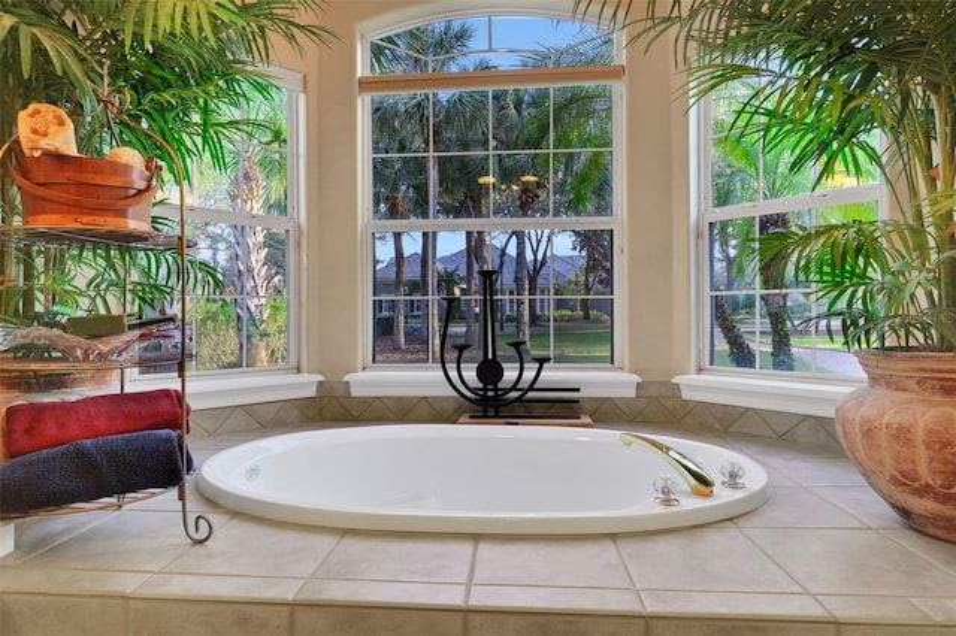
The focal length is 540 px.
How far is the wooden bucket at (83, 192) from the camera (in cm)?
117.7
